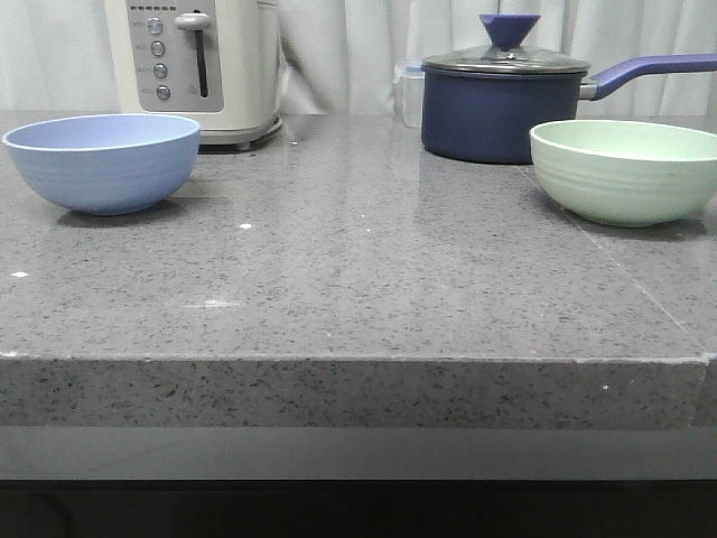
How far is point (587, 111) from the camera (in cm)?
82.6
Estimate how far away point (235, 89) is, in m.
0.559
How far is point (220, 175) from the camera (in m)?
0.585
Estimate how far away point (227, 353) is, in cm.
24.4
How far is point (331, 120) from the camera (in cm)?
87.7
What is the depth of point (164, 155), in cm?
38.1
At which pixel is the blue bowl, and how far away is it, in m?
(87, 164), 0.356 m
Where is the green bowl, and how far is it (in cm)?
(626, 174), 34.1 cm
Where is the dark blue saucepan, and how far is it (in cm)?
(485, 105), 52.5 cm
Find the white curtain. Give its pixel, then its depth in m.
(336, 56), 0.838 m
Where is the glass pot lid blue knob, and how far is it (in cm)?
(509, 31), 55.3 cm
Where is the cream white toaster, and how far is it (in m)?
(214, 64), 0.544 m
